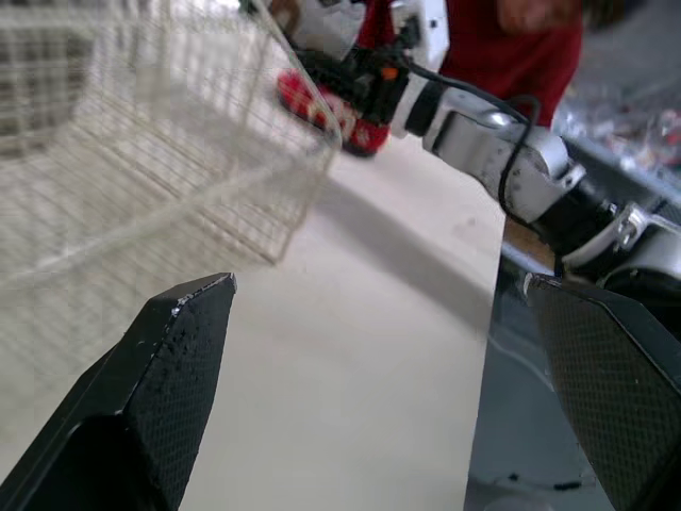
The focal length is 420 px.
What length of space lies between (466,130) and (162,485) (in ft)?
1.084

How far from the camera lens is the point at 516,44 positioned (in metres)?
0.831

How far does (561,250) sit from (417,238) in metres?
0.121

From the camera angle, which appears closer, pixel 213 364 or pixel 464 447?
pixel 213 364

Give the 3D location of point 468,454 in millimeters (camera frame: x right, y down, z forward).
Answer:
(75, 120, 251)

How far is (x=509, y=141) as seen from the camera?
0.323 metres

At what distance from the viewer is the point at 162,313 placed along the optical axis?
71mm

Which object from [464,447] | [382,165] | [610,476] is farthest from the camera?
[382,165]

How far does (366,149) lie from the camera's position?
0.483 m

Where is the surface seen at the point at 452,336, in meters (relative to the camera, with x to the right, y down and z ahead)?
(0.083, 0.063, 0.322)

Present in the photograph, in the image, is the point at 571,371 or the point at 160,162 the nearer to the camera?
the point at 571,371

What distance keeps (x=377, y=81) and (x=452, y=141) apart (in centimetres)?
7.9

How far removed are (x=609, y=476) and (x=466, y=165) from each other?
309 mm

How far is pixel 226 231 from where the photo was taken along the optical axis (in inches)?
11.53

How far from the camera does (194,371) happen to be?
75 mm

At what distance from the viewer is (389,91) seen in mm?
342

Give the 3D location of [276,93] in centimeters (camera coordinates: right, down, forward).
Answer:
(-7.7, -18.2, 47.2)

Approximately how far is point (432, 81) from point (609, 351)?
0.309 m

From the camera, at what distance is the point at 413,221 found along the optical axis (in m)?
0.418

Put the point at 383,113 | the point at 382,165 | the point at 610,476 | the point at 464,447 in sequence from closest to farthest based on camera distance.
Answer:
the point at 610,476
the point at 464,447
the point at 383,113
the point at 382,165

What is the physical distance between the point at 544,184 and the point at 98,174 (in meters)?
0.319

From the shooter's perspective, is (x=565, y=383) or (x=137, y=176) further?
(x=137, y=176)

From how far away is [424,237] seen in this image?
1.323 feet
